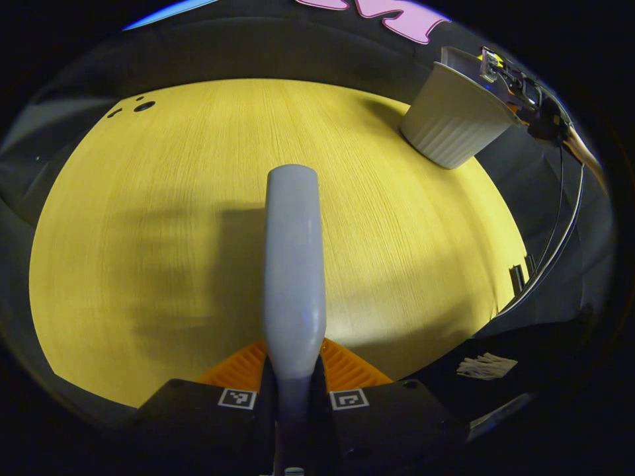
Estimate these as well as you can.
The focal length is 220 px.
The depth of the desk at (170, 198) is 17.7 centimeters.
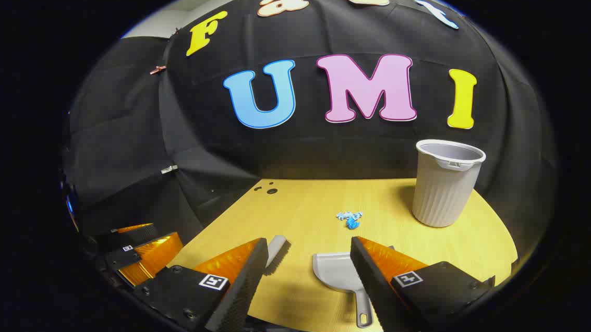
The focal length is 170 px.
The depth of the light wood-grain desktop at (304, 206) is 66.2 centimeters.
